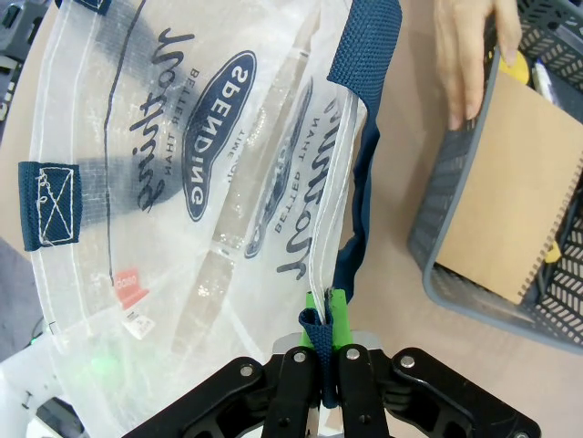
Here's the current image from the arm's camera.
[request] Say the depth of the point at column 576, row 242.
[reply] 296 mm from the camera.
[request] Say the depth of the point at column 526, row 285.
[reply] 318 mm from the camera.
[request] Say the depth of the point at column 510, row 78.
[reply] 282 mm from the camera.
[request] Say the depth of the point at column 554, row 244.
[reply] 310 mm from the camera.
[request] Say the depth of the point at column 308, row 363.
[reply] 97 mm from the camera.
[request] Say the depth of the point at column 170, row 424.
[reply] 70 mm from the camera.
